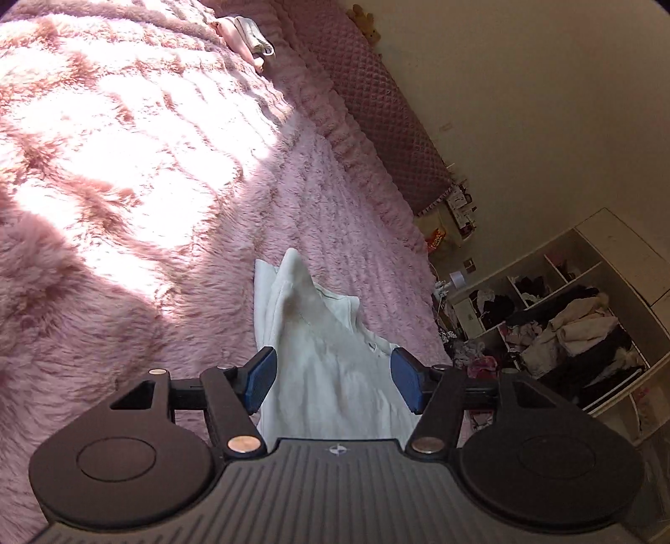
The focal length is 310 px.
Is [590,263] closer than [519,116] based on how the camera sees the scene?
No

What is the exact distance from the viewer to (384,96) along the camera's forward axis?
1.678 m

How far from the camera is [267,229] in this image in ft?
1.303

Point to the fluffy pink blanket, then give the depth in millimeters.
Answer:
[126, 175], 200 millimeters

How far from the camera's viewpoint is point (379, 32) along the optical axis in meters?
1.601

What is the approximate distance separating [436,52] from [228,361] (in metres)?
2.329

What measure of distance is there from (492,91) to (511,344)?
2039 mm

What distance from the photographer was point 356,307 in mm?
473

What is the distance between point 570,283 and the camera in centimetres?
223.8

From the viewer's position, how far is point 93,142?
172mm

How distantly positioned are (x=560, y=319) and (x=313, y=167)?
228.4 centimetres

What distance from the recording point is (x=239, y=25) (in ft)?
2.568

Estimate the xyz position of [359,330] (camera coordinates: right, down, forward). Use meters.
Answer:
(0.037, 0.084, 0.500)

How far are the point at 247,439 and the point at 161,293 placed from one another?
6.72 inches

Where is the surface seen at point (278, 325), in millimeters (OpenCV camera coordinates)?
(-49, 39, 261)

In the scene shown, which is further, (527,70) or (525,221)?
(525,221)

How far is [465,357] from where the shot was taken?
8.088 ft

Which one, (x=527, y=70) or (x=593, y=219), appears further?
(x=593, y=219)
